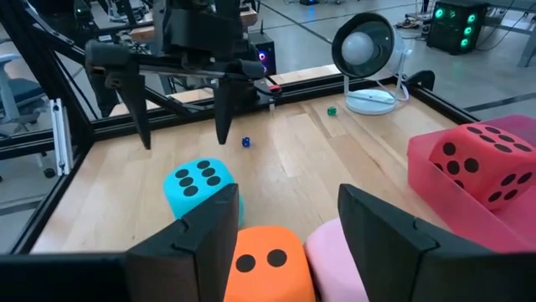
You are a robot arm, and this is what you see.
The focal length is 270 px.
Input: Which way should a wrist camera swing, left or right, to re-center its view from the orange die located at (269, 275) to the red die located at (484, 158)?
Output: Right.
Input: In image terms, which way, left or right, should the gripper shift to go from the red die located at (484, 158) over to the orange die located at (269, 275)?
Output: Left.
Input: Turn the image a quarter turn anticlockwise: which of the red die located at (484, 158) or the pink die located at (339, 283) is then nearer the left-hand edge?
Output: The red die.
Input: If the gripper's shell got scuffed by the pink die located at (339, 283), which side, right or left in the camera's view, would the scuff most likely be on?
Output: Right.
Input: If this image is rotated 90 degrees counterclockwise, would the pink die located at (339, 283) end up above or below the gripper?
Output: Above.
